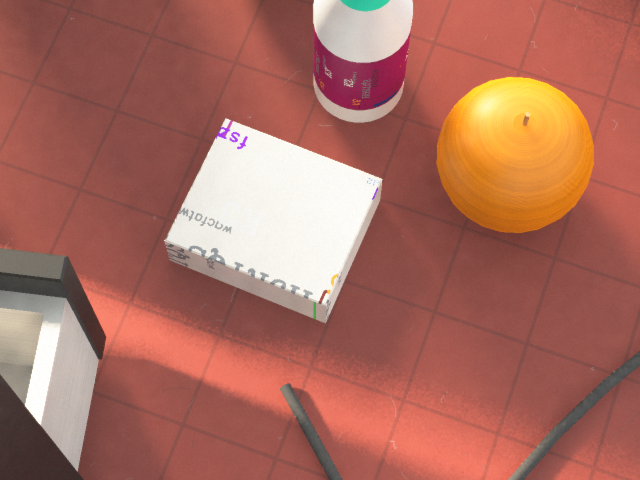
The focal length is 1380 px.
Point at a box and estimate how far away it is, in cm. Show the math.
Position in the image: (274, 220)
Edges: (192, 185), (356, 252)
Size in the image = √((356 - 192)² + (252 - 185)²) = 177 px
Physical size ≈ 9.0 cm
Depth = focal length × physical size / size in the image = 1380 × 9.0 / 177 = 70.2 cm
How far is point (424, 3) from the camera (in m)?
0.774
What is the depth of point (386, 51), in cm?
67.9
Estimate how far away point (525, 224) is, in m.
0.683
